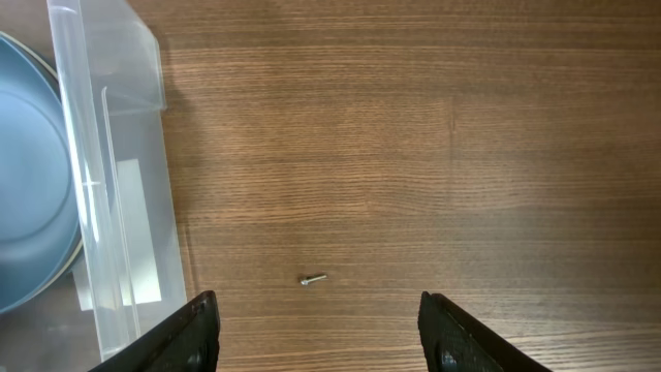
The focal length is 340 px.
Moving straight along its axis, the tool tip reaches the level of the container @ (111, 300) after 2.0 in.
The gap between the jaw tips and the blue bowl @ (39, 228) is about 11.9 in.
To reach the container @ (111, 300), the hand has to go left.
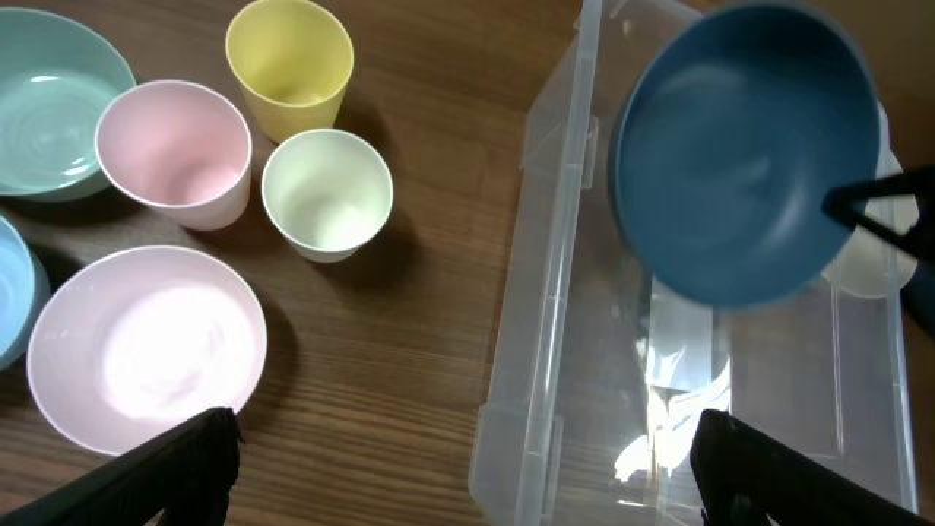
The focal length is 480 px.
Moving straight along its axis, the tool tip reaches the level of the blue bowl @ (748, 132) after 10.6 in.
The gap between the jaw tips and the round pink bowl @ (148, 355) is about 11.6 in.
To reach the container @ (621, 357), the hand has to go right.
